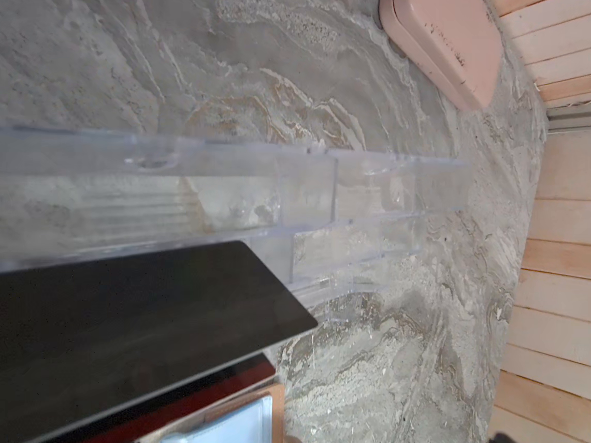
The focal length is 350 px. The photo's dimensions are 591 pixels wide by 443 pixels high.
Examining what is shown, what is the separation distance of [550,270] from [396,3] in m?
0.556

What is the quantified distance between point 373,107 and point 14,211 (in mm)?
225

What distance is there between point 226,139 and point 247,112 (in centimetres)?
2.0

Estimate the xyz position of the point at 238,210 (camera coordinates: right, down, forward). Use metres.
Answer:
(-0.032, -0.005, 0.199)

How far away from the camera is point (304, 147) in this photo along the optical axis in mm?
229

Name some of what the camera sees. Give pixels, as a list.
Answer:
- black card [128, 340]
- red card [201, 385]

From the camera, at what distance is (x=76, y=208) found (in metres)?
0.150

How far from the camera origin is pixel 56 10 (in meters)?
0.143

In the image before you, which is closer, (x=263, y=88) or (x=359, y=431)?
(x=263, y=88)

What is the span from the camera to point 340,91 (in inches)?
9.67

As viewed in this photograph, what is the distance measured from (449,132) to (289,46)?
0.209 meters

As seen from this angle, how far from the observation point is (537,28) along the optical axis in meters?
0.448

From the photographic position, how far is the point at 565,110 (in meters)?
0.593

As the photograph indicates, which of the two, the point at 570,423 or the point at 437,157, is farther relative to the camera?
the point at 570,423

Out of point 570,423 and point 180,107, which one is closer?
point 180,107

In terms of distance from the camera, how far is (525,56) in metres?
0.498

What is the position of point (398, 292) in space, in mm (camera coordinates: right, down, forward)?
(97, 63, 318)

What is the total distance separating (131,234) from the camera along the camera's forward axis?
16.4 cm
